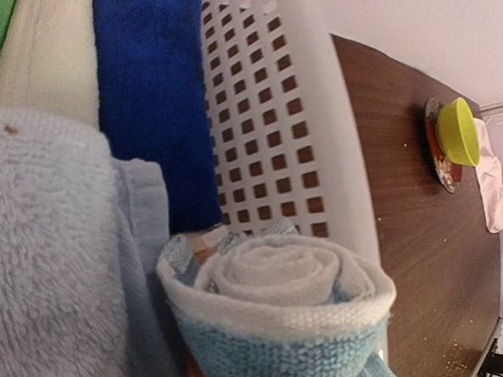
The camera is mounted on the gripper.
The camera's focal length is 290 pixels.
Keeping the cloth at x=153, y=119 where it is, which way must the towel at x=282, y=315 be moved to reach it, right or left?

Left

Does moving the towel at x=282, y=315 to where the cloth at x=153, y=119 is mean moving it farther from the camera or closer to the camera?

Farther

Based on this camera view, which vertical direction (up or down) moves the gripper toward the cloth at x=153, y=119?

Up

